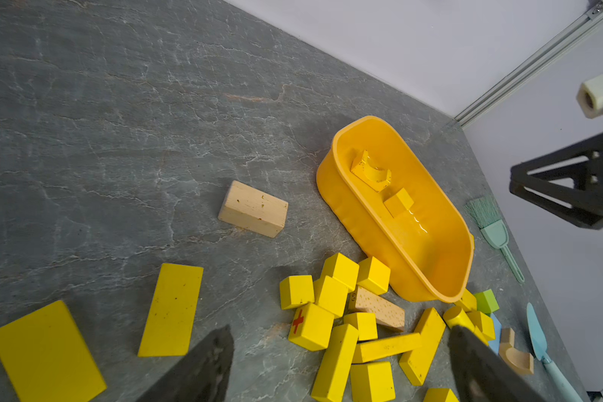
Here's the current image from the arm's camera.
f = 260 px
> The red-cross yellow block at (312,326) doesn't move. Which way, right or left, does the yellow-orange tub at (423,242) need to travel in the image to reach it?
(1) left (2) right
(1)
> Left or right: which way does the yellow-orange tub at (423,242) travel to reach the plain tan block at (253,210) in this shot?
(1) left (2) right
(1)
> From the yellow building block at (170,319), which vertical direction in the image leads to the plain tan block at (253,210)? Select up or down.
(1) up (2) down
(1)
